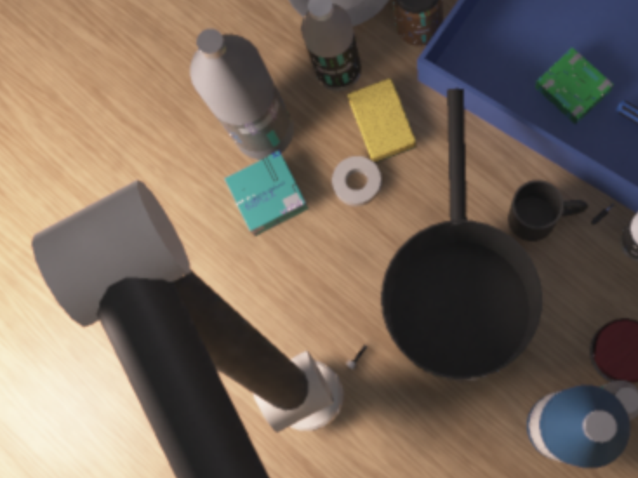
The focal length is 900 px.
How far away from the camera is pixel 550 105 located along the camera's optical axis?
4.144 feet

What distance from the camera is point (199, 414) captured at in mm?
573

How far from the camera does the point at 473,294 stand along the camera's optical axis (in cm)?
122.2

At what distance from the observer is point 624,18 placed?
127.4 cm

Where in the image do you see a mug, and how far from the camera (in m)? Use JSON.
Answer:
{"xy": [539, 209], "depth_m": 1.234}

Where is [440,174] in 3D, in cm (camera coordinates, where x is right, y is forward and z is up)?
(17.2, 126.7, 9.1)

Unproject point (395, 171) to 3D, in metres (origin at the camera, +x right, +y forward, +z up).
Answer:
(0.109, 1.277, 0.096)

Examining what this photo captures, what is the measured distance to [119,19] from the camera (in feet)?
4.536

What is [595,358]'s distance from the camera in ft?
3.792

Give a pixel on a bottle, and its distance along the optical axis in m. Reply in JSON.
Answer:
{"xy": [331, 44], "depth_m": 1.164}

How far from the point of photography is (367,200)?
125.7 centimetres

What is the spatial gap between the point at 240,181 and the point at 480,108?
13.66 inches

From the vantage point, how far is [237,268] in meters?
1.279
